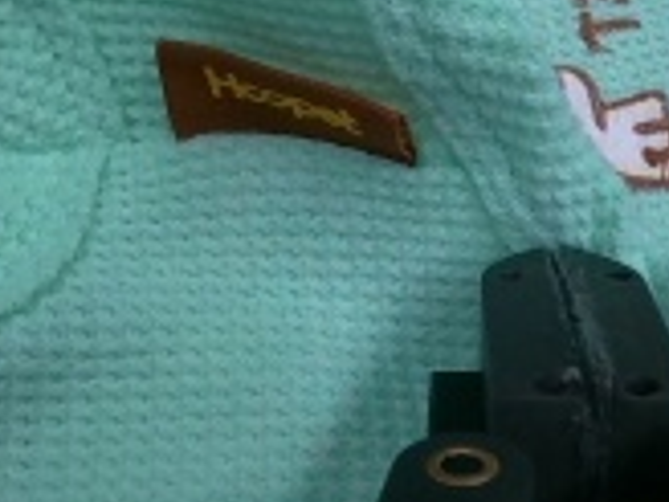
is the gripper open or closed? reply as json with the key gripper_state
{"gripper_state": "closed"}
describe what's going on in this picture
a close-up view shows textured mint green fabric filling most of the frame, with a small brown label stitched on near the top. part of an embroidered design in brown and white shows at the upper right. a dark gripper with a brass-coloured ring reaches in from the lower right.
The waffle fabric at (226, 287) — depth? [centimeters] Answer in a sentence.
The camera is 10 centimeters from the waffle fabric at (226, 287).
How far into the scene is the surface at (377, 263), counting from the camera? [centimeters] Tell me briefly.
Maybe 10 centimeters.
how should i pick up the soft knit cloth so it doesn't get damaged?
pinch a fold gently, don't yank
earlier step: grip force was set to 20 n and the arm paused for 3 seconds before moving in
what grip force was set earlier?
the grip force was set to 20 n.
